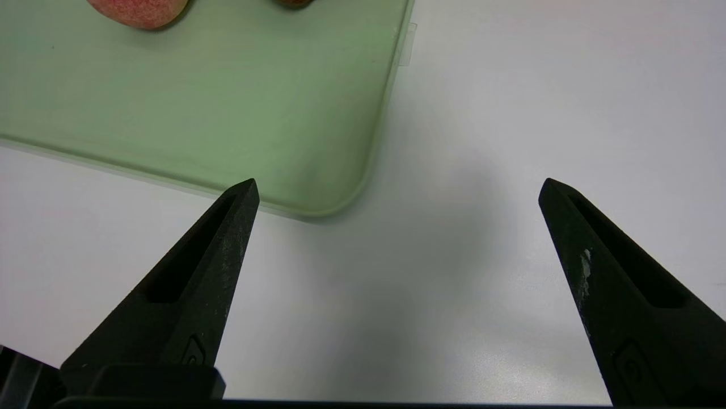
Checking point column 88, row 270 against point column 315, row 292, the one with less depth is point column 315, row 292.
The distance from the camera to point column 555, row 206 is 109 mm.
The camera is separated from point column 312, row 195 by 233 mm.
The camera is separated from point column 83, row 157 by 269 mm.
